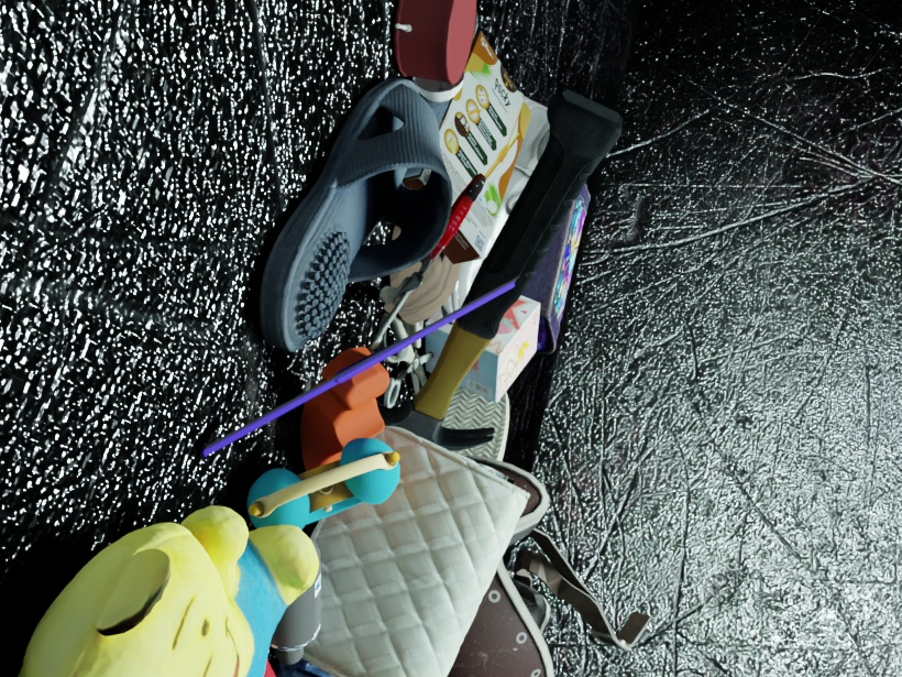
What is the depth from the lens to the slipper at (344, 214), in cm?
68.0
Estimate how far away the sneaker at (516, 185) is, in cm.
104.2
